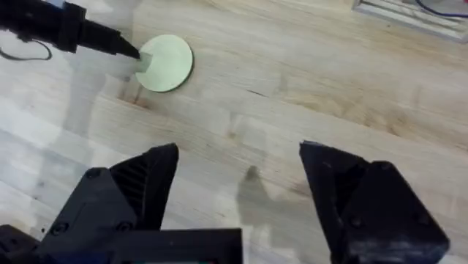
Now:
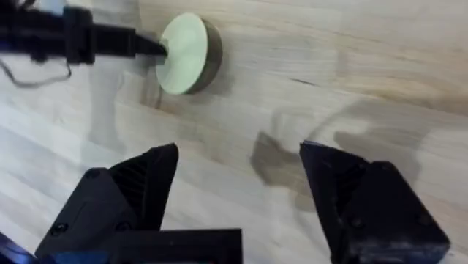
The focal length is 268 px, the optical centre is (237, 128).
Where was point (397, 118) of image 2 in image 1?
[317, 122]
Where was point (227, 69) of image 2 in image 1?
[199, 78]
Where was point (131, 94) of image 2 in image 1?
[111, 89]
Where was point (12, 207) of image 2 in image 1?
out of view
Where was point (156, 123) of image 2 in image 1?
[131, 115]
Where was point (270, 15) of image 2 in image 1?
[236, 44]
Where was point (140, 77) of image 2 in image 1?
[122, 77]
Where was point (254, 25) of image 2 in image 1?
[224, 50]
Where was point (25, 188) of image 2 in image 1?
out of view
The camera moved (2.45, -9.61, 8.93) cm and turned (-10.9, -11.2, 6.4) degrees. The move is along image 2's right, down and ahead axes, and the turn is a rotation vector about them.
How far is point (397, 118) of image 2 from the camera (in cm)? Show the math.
Match in image 1: (317, 122)
Lens distortion: small
Without the rotation = (317, 122) rotated by (10.9, 11.2, -6.4) degrees = (377, 54)
Disparity in y = 54 − 118 = -64 px
Pixels from centre = 54 − 128 = -74 px
Depth = (focal length × move down − pixels from centre × move ahead) / disparity = (268 × (-9.61) − (-74) × 8.93) / (-64) = (-2575.48 − (-660.82)) / (-64) = -1914.66 / (-64) = 29.9 cm
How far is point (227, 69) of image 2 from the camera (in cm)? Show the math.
Match in image 1: (199, 78)
Lens distortion: small
Without the rotation = (199, 78) rotated by (10.9, 11.2, -6.4) degrees = (243, 25)
Disparity in y = 25 − 69 = -44 px
Pixels from centre = 25 − 128 = -103 px
Depth = (focal length × move down − pixels from centre × move ahead) / disparity = (268 × (-9.61) − (-103) × 8.93) / (-44) = (-2575.48 − (-919.79)) / (-44) = -1655.69 / (-44) = 37.6 cm
